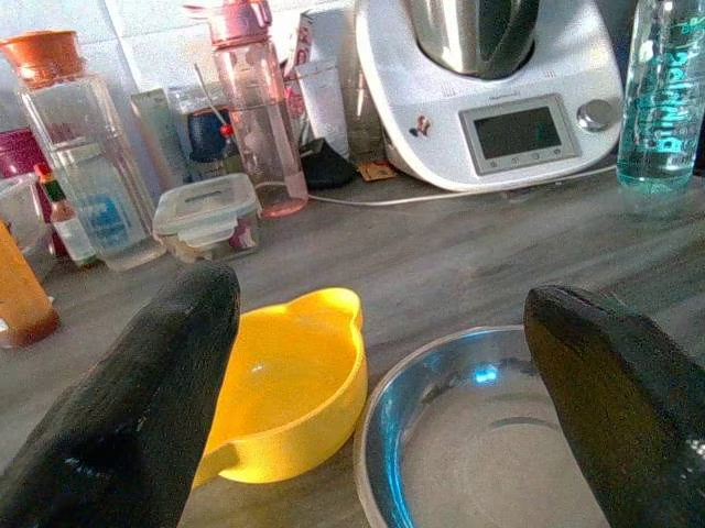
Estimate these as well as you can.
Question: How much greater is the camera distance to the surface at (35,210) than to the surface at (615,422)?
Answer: 42.1 centimetres.

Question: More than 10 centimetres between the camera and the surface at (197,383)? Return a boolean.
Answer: False

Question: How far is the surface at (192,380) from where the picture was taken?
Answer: 7.2 centimetres.

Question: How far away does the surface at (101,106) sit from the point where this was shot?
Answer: 46.5 centimetres.

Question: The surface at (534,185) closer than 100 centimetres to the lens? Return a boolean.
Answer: True

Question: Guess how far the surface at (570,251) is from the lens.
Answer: 38.6 centimetres.

